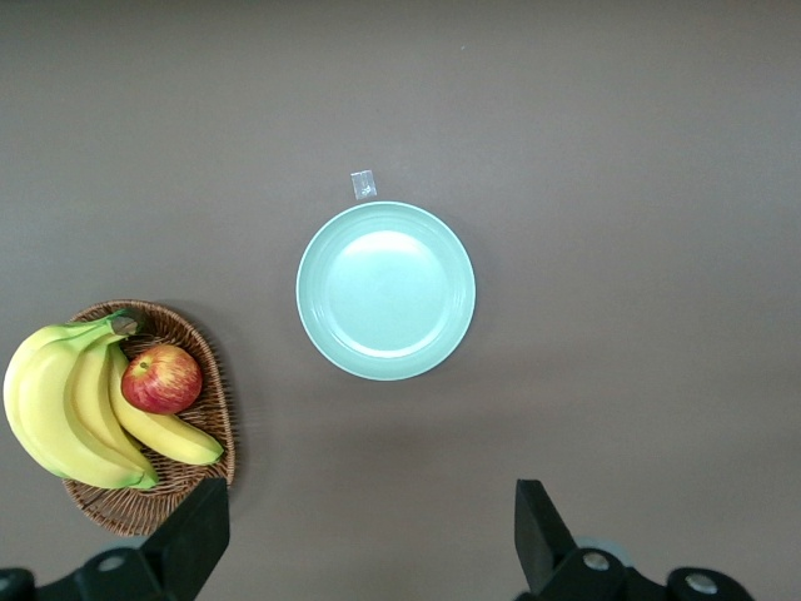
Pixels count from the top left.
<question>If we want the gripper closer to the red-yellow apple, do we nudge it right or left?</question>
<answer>left</answer>
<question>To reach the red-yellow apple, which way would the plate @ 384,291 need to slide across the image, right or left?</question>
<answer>left</answer>
